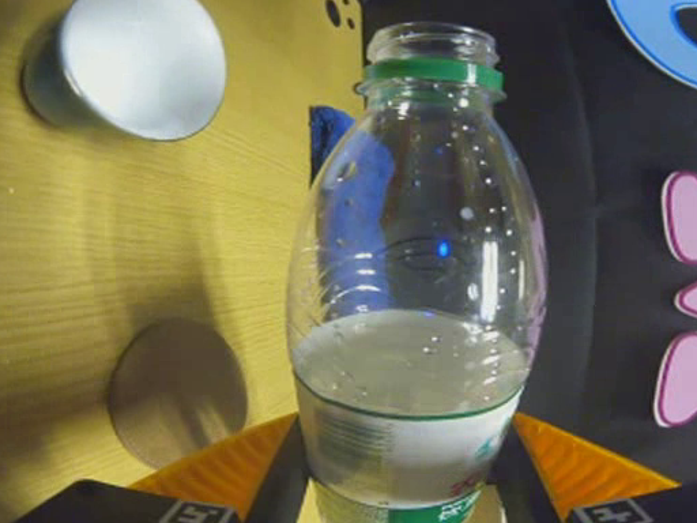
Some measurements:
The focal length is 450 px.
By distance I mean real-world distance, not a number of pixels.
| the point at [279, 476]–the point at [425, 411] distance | 45 millimetres |
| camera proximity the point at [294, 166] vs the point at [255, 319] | the point at [255, 319] |
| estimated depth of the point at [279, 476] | 102 millimetres |
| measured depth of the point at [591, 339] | 456 millimetres |
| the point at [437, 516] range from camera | 111 millimetres |
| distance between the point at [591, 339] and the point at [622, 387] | 85 millimetres |
